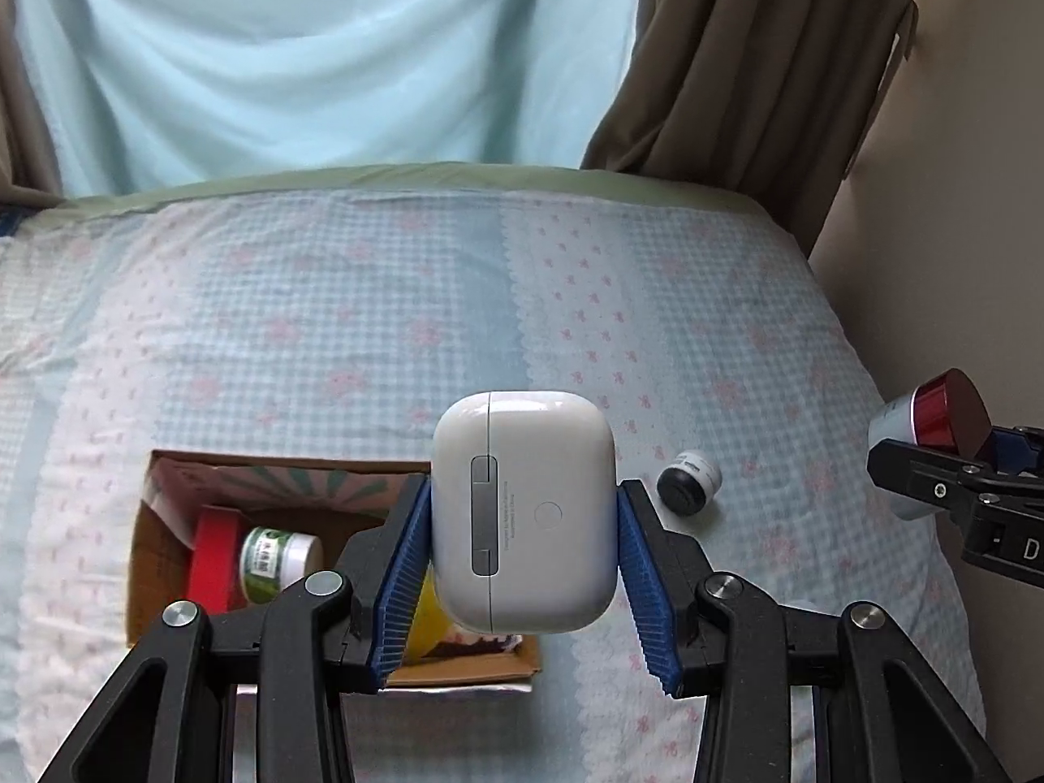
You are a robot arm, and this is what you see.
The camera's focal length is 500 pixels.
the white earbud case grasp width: 41 millimeters.
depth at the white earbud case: 103 millimeters.
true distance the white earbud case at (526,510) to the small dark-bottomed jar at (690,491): 383 millimeters.
